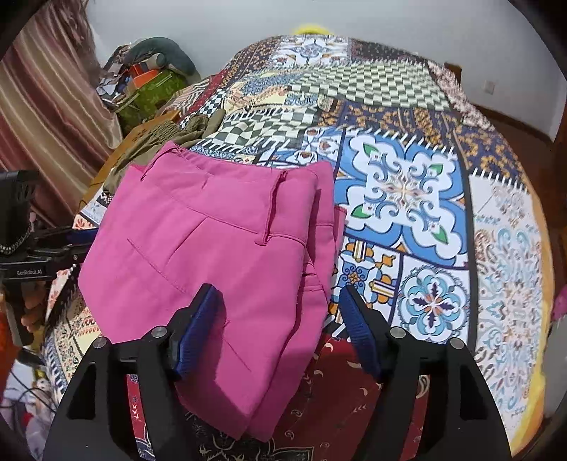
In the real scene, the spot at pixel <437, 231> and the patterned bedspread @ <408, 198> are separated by 1.6 in, point to point.
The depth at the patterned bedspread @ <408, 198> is 6.7 in.
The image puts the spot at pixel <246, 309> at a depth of 4.1 in.
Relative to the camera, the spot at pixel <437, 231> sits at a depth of 5.9 in.
